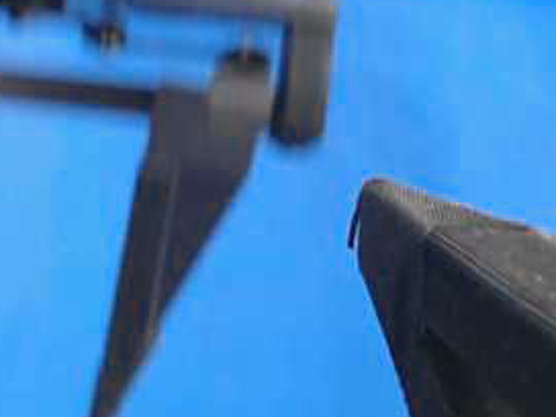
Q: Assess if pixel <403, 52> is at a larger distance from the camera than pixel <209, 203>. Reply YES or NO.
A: YES
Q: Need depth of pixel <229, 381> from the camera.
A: About 461 mm
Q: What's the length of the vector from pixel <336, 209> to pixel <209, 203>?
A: About 261 mm
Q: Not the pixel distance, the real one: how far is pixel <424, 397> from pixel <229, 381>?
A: About 319 mm
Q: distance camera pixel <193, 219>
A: About 266 mm
